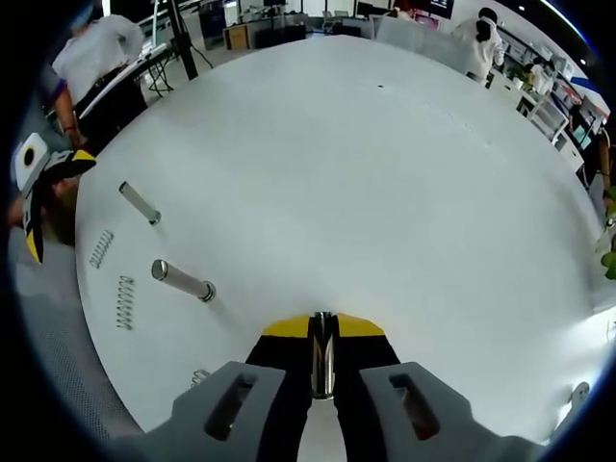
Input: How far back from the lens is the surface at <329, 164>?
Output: That's 19.1 centimeters.
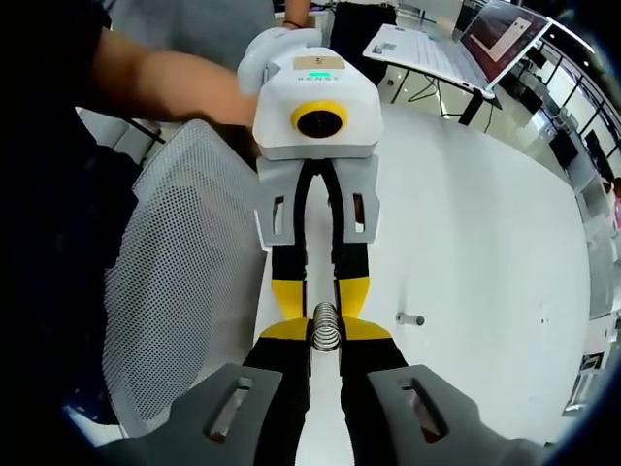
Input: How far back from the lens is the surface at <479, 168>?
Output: That's 34.1 centimeters.
